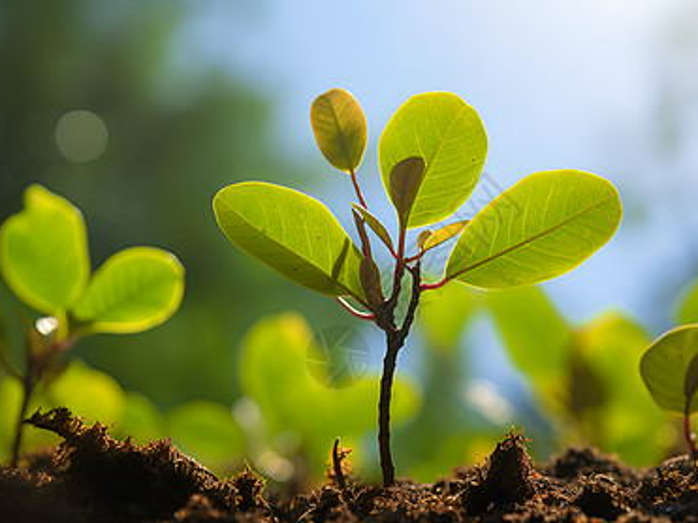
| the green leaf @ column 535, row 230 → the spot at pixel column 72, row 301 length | 118 millimetres |
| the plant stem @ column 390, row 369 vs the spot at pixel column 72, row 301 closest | The plant stem @ column 390, row 369 |
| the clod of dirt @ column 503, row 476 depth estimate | 173 millimetres |
